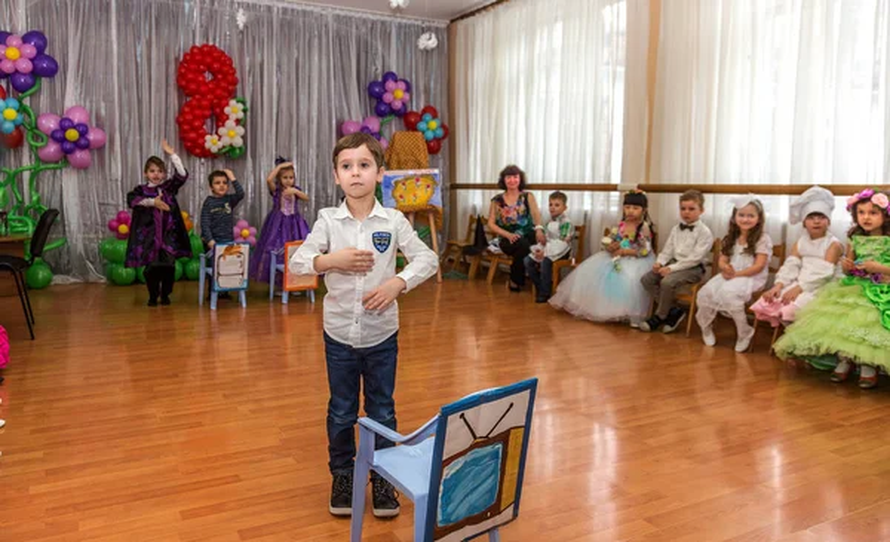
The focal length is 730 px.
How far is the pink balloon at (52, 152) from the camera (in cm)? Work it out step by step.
Edges: (37, 152), (63, 152)
Physical size ≈ 24.8 cm
Size in pixels = 63 - 37 = 26 px
Distance from the camera = focal length × physical size / size in pixels = 730 × 24.8 / 26 = 696.3 cm
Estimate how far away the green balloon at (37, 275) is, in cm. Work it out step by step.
Edges: (39, 258), (39, 289)
Physical size ≈ 29.6 cm
Size in pixels = 289 - 258 = 31 px
Distance from the camera = focal length × physical size / size in pixels = 730 × 29.6 / 31 = 697.0 cm
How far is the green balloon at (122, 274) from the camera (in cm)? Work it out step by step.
Edges: (107, 274), (136, 274)
Physical size ≈ 28.8 cm
Size in pixels = 136 - 107 = 29 px
Distance from the camera = focal length × physical size / size in pixels = 730 × 28.8 / 29 = 725.0 cm
